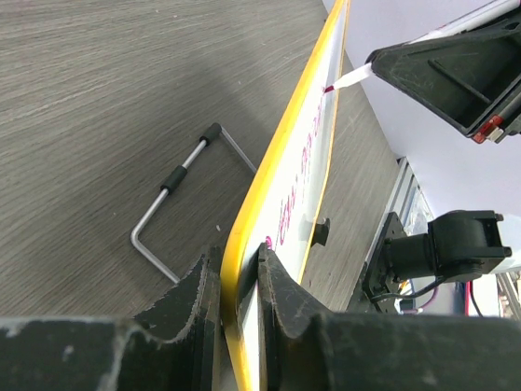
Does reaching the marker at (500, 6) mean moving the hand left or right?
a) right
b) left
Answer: a) right
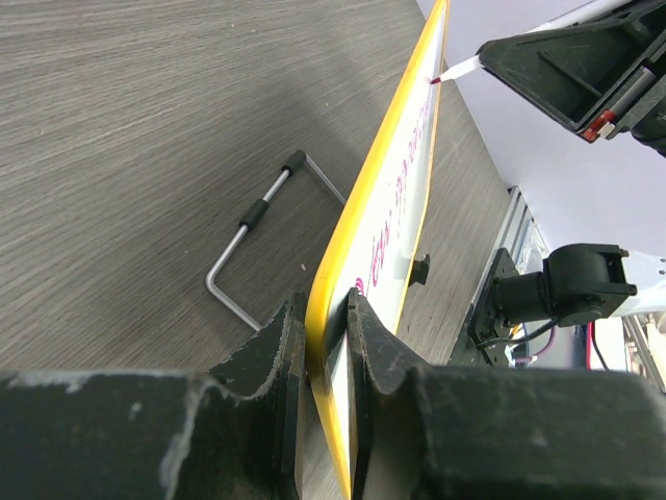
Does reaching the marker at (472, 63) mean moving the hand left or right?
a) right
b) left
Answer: a) right
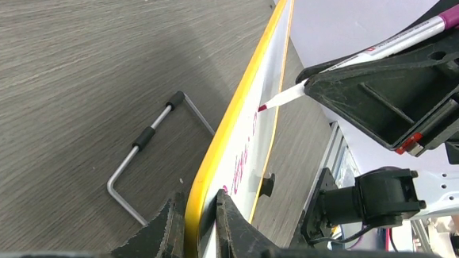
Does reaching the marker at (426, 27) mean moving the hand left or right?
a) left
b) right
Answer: b) right
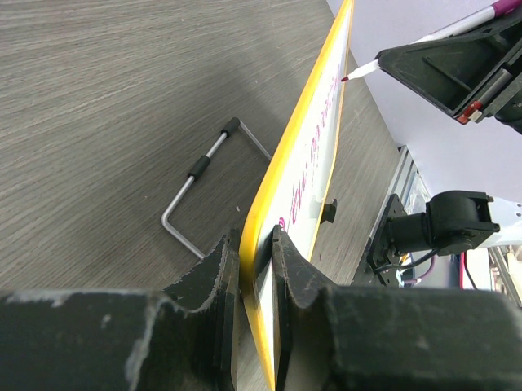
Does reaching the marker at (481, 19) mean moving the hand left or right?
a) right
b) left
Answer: a) right
